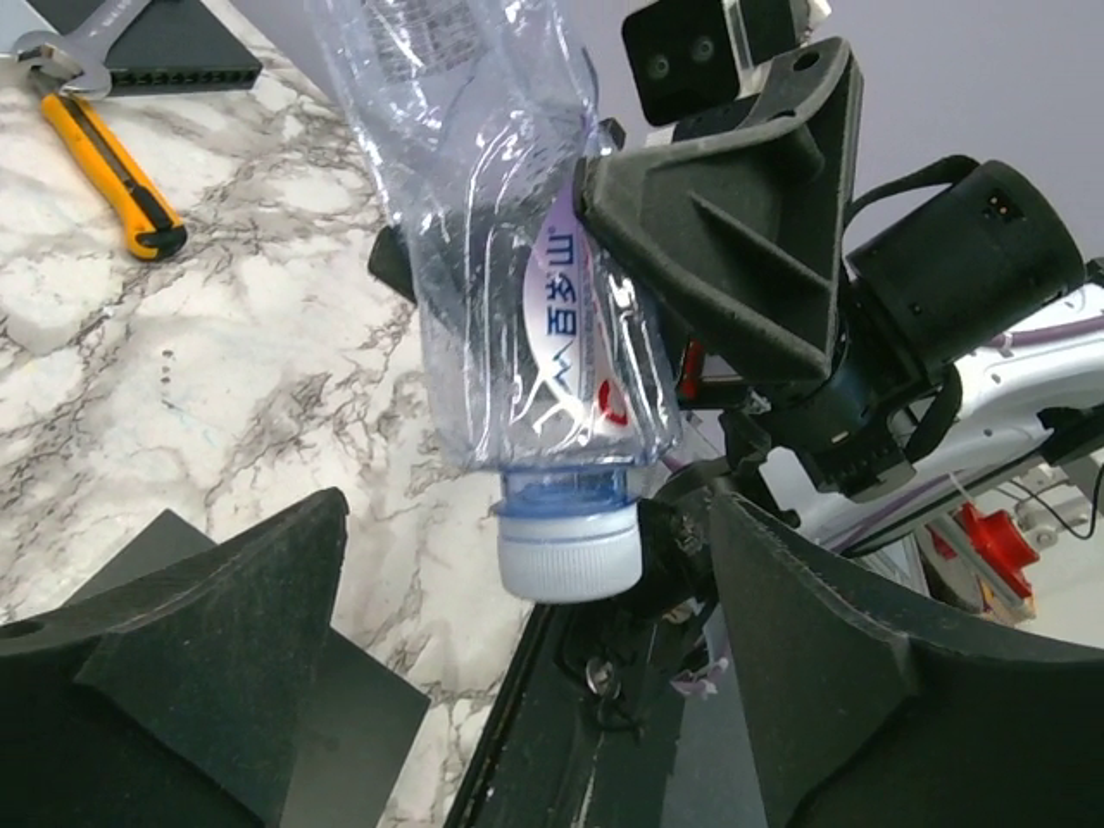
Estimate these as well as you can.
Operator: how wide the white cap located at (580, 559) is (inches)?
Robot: 0.6 in wide.
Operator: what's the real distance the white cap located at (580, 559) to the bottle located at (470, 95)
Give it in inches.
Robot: Somewhere around 3.7 in.
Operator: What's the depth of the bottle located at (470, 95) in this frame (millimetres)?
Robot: It's about 132 mm away.
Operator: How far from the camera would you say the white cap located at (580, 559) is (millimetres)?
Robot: Maybe 129 mm.
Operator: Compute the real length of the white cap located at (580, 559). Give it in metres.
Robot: About 0.029 m.
